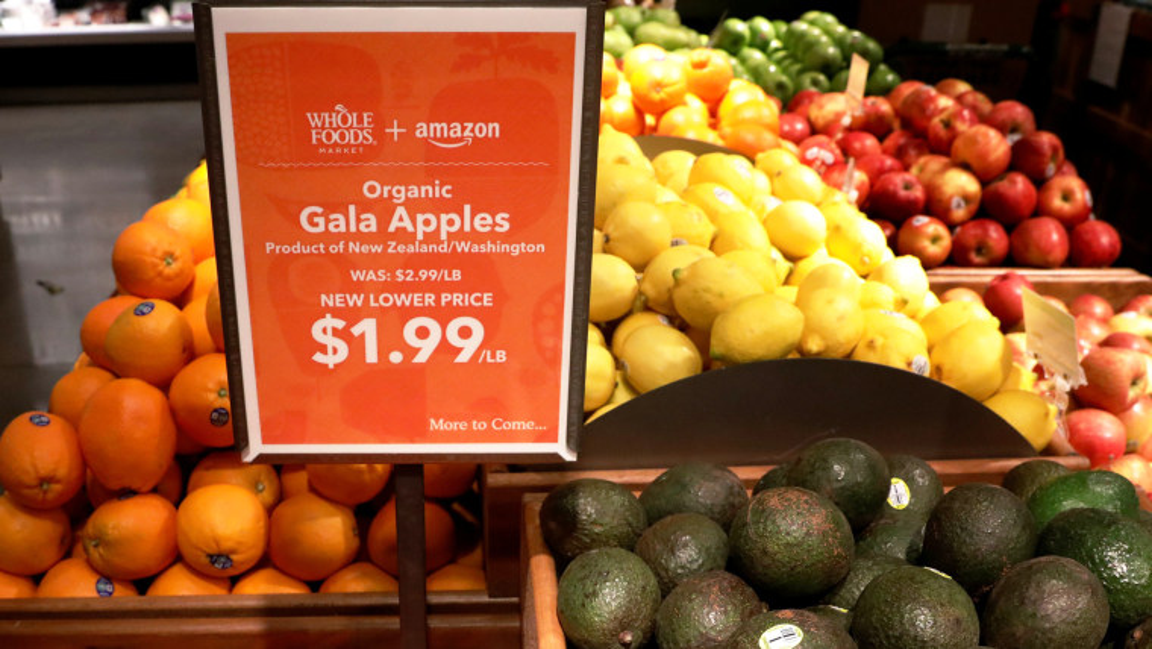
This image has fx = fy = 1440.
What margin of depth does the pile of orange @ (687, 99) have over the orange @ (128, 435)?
Just about 82.1 centimetres.

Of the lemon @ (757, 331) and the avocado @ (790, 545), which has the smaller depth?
The avocado, I think.

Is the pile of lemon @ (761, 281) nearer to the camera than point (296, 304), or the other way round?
Pretty sure it's point (296, 304).

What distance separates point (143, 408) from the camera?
I'd say 118.1 centimetres.

